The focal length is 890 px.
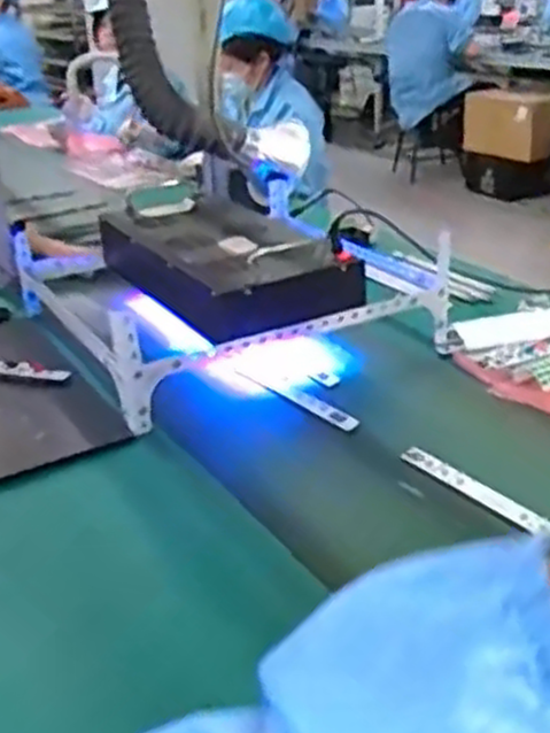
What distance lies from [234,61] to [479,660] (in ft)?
7.160

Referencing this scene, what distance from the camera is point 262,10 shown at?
7.252ft

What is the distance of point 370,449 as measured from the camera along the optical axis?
1305mm

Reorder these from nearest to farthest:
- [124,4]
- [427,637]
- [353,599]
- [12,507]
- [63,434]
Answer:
[427,637] → [353,599] → [12,507] → [63,434] → [124,4]

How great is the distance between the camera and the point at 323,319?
3.977 feet

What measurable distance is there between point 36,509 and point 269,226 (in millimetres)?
591

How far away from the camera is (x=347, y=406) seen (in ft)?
4.175

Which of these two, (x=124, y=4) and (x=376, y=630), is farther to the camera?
(x=124, y=4)

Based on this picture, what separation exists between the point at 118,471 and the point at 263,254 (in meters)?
0.336

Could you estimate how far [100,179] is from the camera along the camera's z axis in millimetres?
2405

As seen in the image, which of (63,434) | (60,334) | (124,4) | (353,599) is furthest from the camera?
(124,4)

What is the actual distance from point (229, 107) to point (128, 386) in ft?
4.443

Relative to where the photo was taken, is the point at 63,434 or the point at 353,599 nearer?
the point at 353,599

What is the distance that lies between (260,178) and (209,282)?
1.772 feet

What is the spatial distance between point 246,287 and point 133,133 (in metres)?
1.455

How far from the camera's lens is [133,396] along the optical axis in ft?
3.671

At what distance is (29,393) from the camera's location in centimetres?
124.5

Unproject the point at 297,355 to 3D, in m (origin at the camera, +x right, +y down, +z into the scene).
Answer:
(0.031, -0.015, 1.201)

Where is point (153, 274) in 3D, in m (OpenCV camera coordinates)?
(-0.187, -0.143, 1.376)

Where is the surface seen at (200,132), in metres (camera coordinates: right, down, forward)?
(-0.141, -0.444, 1.679)

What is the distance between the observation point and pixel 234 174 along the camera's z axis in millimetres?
1689

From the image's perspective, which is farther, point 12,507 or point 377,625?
point 12,507

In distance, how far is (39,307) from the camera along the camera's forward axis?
151.4 cm
